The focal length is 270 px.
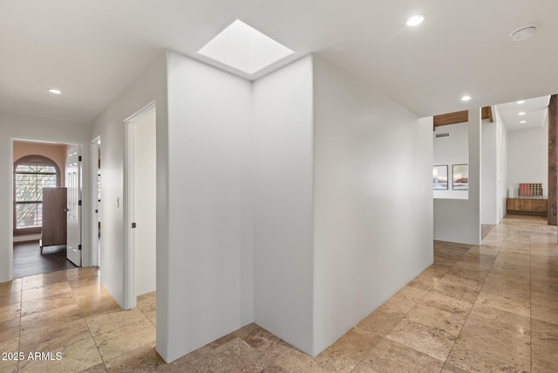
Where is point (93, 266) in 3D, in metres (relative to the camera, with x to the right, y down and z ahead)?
(-3.21, 1.39, 4.68)

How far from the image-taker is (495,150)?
8.27 metres

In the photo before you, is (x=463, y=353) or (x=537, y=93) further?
(x=537, y=93)

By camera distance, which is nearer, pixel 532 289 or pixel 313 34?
pixel 313 34

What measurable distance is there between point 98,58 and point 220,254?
6.58 feet

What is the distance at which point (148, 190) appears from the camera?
348 cm

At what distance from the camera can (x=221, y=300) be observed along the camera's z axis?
97.0 inches

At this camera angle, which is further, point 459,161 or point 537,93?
point 459,161

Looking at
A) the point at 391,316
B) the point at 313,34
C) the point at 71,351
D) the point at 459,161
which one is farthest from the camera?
the point at 459,161

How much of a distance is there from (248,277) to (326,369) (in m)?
1.04

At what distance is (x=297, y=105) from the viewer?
226 centimetres

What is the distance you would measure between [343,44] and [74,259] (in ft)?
18.3

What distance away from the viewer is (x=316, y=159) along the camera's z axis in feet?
7.20

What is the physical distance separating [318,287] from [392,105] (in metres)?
2.41

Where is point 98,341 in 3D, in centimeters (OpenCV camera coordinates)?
(-162, 139, 241)

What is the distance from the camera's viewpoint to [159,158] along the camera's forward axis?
7.27ft

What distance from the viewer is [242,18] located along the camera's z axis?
1729 mm

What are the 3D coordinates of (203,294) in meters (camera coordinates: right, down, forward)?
(-0.65, 0.93, 2.33)

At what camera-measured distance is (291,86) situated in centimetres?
232

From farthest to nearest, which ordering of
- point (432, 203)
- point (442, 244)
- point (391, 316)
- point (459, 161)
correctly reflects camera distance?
point (459, 161) → point (442, 244) → point (432, 203) → point (391, 316)

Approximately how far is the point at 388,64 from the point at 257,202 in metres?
1.73

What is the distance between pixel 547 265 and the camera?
4.46m

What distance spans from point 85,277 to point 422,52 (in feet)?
17.1
